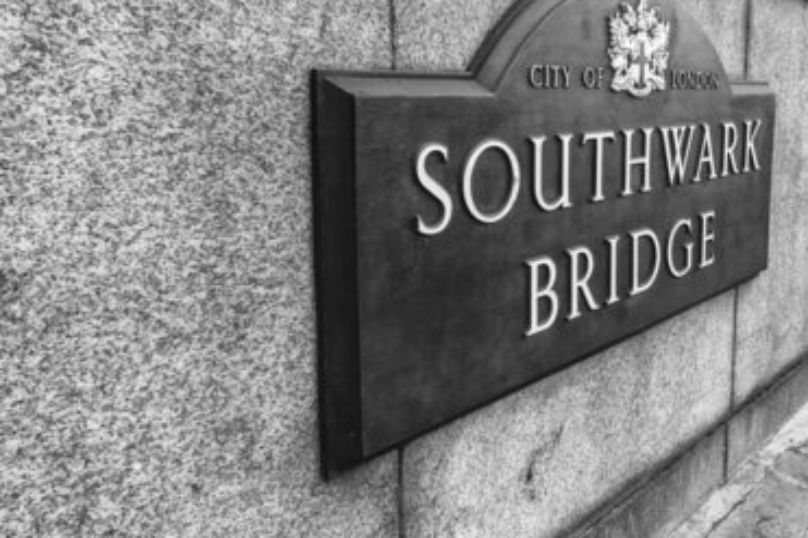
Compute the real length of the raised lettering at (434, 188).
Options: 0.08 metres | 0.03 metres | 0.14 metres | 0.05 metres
0.14 metres
